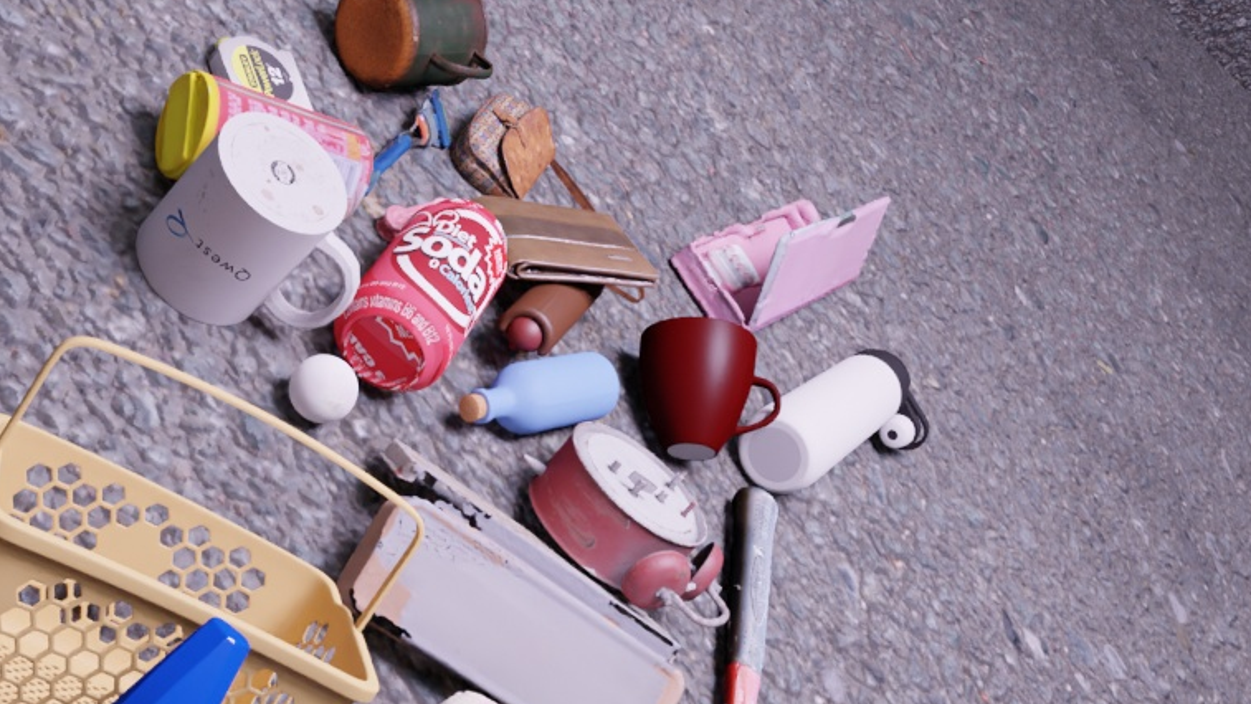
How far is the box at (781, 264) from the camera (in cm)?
130.4
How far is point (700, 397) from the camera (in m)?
1.069
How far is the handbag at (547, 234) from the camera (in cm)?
116.3
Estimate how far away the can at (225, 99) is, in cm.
94.4
